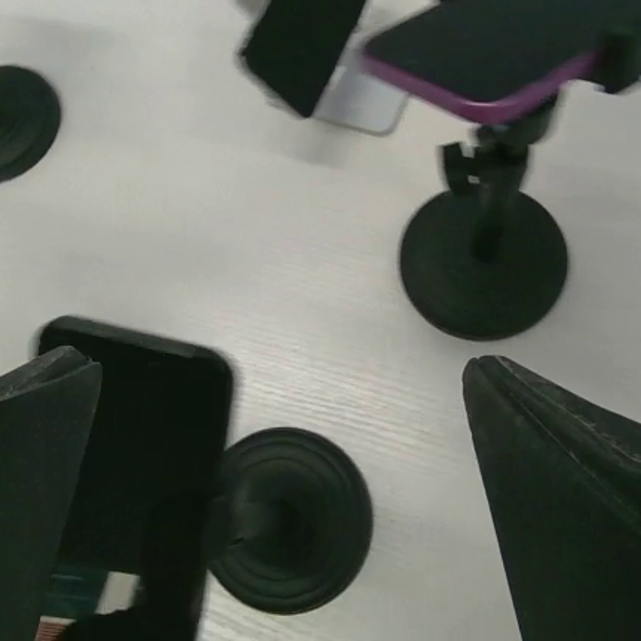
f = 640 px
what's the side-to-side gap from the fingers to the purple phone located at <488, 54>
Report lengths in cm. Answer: 6.9 cm to the right
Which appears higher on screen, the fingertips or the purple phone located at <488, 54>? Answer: the purple phone located at <488, 54>
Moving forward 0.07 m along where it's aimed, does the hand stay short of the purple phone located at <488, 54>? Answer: yes
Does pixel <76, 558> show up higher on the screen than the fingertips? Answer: no
